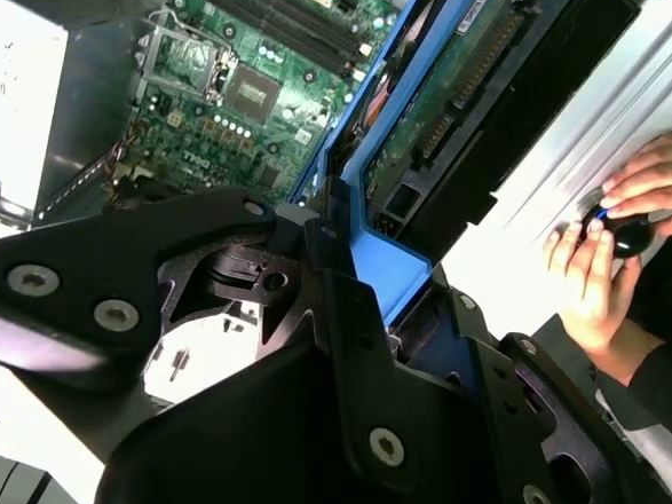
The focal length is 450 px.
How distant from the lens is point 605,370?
623 mm

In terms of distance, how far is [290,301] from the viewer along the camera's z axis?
11.7cm

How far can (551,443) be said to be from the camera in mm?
104

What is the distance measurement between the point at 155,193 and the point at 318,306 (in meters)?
0.343

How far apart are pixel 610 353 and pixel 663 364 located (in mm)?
74

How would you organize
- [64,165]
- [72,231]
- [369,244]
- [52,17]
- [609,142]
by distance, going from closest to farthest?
[72,231], [369,244], [52,17], [64,165], [609,142]

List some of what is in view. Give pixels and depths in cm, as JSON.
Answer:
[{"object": "green circuit board", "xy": [455, 86], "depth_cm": 12.2}]

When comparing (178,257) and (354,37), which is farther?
(354,37)

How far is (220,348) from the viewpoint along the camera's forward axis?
1.959ft

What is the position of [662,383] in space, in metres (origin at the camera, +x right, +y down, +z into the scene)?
(0.432, 0.173, 0.587)

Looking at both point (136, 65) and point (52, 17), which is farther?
point (136, 65)

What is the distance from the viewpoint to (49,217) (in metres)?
0.340

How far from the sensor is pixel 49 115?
0.277 metres

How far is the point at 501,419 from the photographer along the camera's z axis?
83mm

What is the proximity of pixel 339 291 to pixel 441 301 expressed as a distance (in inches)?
1.95

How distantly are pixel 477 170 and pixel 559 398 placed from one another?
6.1cm

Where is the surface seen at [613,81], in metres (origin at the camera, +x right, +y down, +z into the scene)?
(0.255, -0.156, 0.411)

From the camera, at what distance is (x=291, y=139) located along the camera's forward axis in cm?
42.8
